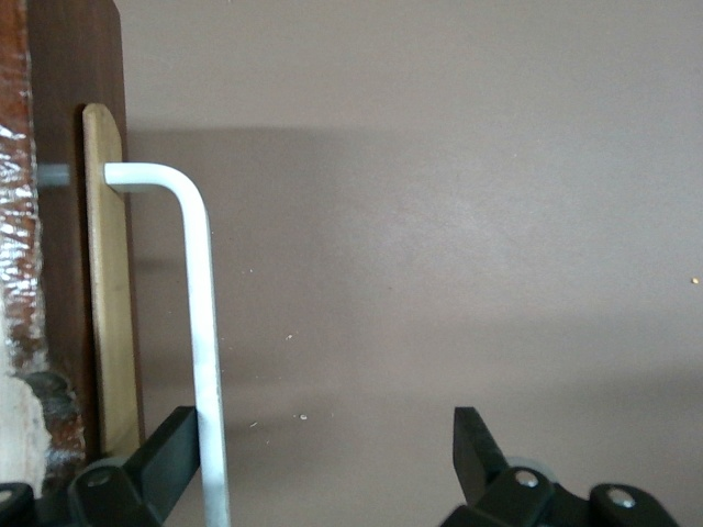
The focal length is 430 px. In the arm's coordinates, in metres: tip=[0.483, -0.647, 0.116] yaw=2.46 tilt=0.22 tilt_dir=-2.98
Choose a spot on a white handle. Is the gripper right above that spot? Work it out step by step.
White handle: at (123, 176)
Spot straight below the gripper: (314, 374)
Offset right in the image ≈ -0.067 m
Offset up in the image ≈ 0.092 m
Image right, in the arm's axes = (cos(yaw), sin(yaw)) = (cos(2.46), sin(2.46)) = (-0.777, 0.630)
Image up, in the arm's axes = (-sin(yaw), cos(yaw)) = (-0.630, -0.777)
Move = offset right · image right + offset up · image up = -0.067 · (-0.777, 0.630) + 0.092 · (-0.630, -0.777) = (-0.006, -0.114) m
New position = tip + move = (0.483, -0.647) + (-0.006, -0.114) = (0.477, -0.761) m
Distance to move = √((-0.006)² + (-0.114)²) = 0.114 m
Lined up (within 0.02 m)? 0.114 ≥ 0.02, so no
